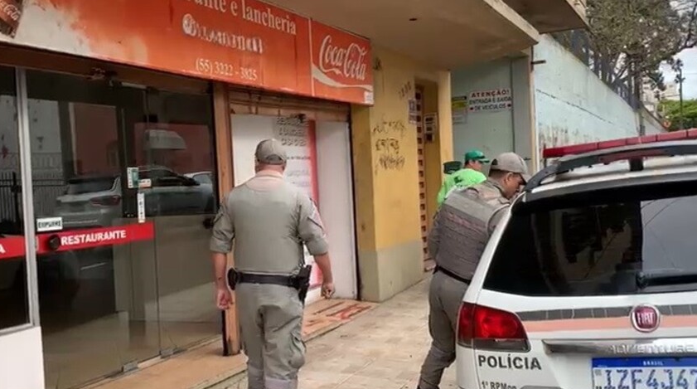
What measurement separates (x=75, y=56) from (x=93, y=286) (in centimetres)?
177

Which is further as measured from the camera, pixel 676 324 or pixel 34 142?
pixel 34 142

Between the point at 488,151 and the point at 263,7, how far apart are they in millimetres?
8500

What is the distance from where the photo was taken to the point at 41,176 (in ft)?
15.9

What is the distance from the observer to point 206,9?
571 centimetres

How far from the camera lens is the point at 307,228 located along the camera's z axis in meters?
4.20

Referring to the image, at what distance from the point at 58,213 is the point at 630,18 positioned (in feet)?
76.9

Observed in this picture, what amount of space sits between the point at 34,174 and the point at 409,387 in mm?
3195

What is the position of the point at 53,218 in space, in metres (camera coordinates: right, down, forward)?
(-2.08, 0.17, 4.90)

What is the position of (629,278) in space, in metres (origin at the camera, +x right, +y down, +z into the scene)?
(1.14, 0.34, 2.86)

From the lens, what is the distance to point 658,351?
107 inches

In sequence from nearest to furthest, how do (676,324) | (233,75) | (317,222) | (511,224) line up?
(676,324) < (511,224) < (317,222) < (233,75)

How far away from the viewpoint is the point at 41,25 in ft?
13.8

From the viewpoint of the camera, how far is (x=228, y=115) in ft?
20.5

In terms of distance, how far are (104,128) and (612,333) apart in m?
4.07

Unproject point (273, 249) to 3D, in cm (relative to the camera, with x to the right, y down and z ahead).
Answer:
(-45, 32, 414)

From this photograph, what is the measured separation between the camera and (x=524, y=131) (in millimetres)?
13764

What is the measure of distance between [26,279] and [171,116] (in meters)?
1.97

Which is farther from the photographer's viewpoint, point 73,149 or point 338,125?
point 338,125

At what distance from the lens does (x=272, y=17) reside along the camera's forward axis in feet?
21.9

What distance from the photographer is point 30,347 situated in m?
4.64

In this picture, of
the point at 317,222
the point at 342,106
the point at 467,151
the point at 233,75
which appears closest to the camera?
the point at 317,222

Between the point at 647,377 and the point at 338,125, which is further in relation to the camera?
the point at 338,125
